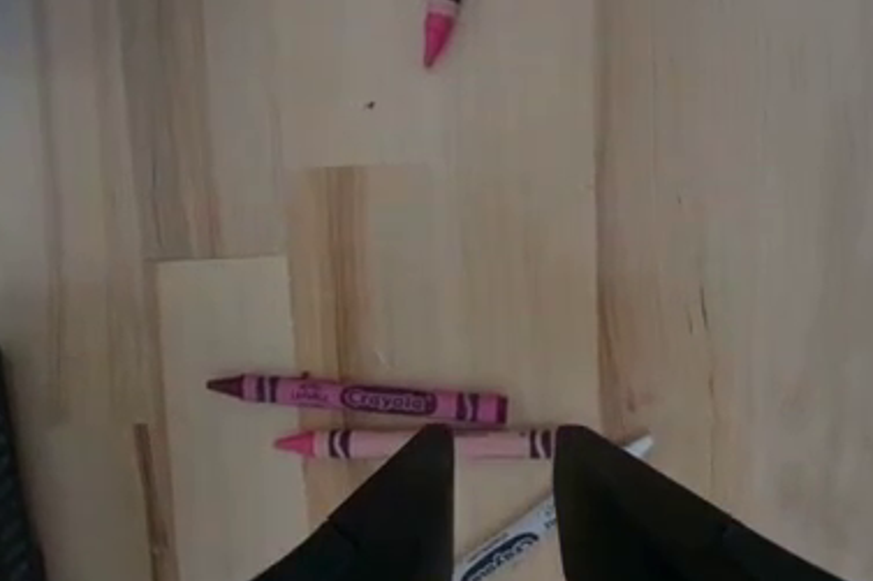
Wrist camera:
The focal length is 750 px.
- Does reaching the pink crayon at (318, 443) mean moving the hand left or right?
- Left.
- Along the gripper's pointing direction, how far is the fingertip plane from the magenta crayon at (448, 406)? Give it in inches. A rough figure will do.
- Approx. 4 inches.
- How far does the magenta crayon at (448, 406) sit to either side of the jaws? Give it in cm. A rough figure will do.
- Left by 1 centimeter.
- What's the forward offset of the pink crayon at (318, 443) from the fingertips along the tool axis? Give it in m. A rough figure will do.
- Approx. 0.11 meters.
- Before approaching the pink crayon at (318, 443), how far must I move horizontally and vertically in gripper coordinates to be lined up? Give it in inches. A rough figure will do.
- It's 2 inches to the left and 2 inches down in the gripper's frame.
